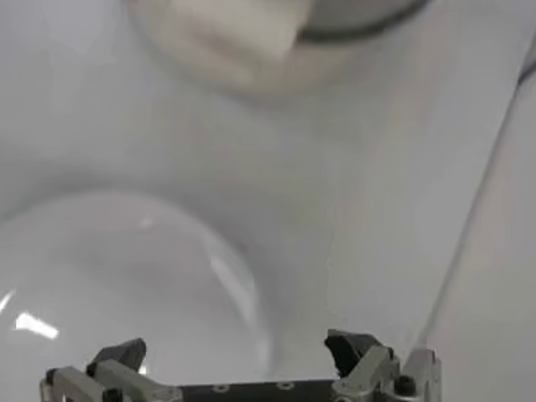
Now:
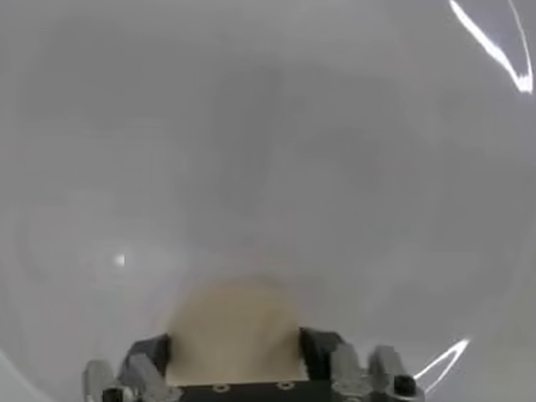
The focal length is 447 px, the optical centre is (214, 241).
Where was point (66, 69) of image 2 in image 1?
[19, 279]
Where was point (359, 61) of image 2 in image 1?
[177, 315]
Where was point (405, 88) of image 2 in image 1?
[197, 336]
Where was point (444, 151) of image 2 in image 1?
[208, 375]
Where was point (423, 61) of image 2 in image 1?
[210, 325]
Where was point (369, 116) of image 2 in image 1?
[174, 345]
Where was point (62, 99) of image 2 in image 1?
[11, 293]
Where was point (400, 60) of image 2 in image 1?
[198, 321]
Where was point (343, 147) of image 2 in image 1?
[155, 357]
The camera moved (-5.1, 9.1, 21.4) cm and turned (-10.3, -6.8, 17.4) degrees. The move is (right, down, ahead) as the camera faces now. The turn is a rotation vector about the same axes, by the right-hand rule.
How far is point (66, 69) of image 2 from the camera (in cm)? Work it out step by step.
Same point in image 1: (19, 279)
Lens distortion: small
Corrected for the turn = (19, 279) rotated by (10.3, 6.8, -17.4) degrees = (87, 246)
Shift in y = 246 - 69 = 177 px
Pixels from centre = 246 - 241 = 5 px
Depth = (focal length × move down - pixels from centre × move ahead) / shift = (447 × 9.1 - 5 × 21.4) / 177 = (4067.7 - 107) / 177 = 3960.7 / 177 = 22.4 cm
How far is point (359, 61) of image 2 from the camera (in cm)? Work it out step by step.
Same point in image 1: (177, 315)
Lens distortion: small
Corrected for the turn = (177, 315) rotated by (10.3, 6.8, -17.4) degrees = (241, 235)
Shift in y = 235 - 61 = 174 px
Pixels from centre = 235 - 241 = -6 px
Depth = (focal length × move down - pixels from centre × move ahead) / shift = (447 × 9.1 - (-6) × 21.4) / 174 = (4067.7 - (-128.4)) / 174 = 4196.1 / 174 = 24.1 cm
